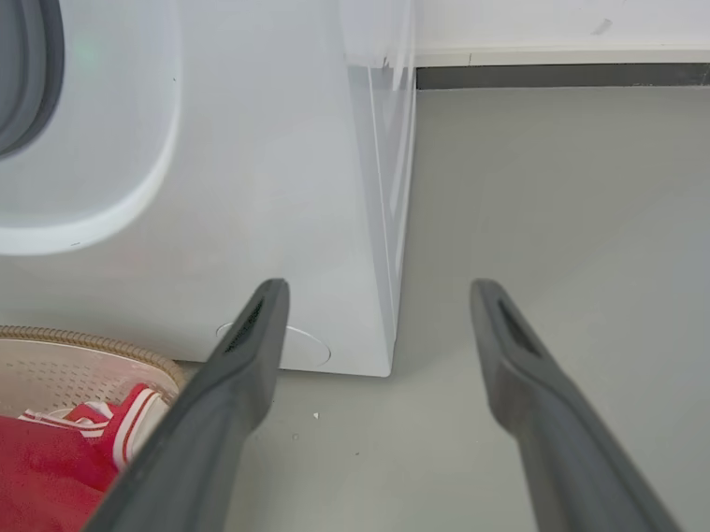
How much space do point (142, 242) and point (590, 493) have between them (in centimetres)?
33.8

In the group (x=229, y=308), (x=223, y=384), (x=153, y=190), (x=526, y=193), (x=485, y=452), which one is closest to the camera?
(x=223, y=384)

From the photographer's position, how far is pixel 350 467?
1.547 ft

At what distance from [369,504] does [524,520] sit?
0.480 ft

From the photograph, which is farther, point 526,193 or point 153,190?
point 526,193

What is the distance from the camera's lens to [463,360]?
524 mm

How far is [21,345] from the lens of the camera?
1.454 feet

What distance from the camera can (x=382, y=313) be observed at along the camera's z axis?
394 mm

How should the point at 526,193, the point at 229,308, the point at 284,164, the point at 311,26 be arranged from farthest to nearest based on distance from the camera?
the point at 526,193 → the point at 229,308 → the point at 284,164 → the point at 311,26

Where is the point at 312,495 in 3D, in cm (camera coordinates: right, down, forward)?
(-4.2, 22.9, 46.0)

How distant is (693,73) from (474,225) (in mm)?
491

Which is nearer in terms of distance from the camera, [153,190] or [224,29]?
[224,29]

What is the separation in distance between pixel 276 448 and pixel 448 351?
0.219 metres

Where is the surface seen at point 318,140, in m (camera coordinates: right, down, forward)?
(-0.019, -0.066, 0.244)

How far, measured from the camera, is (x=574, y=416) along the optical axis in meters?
0.075

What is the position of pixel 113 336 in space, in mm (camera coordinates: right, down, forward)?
(-254, 74, 491)

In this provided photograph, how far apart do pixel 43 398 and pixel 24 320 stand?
93 millimetres

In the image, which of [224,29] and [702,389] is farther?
[702,389]

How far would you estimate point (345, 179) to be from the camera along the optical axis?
26.5 cm

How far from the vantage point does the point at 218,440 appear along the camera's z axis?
75mm

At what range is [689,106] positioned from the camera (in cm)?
73.1

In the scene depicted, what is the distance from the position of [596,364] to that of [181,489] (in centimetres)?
53.0

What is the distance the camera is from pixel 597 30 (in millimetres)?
719
